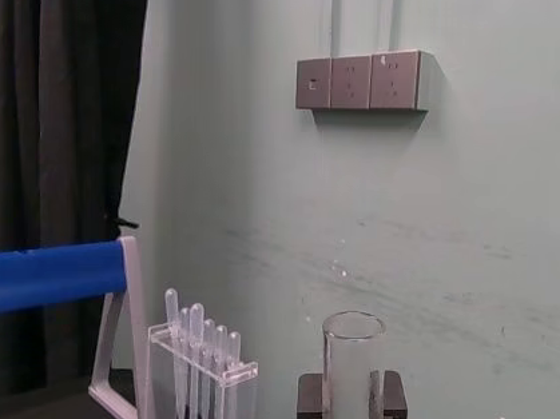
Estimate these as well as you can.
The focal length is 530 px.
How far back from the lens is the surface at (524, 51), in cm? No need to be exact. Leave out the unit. 67
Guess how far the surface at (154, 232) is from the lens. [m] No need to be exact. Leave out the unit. 1.46
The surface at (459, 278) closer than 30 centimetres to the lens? No.
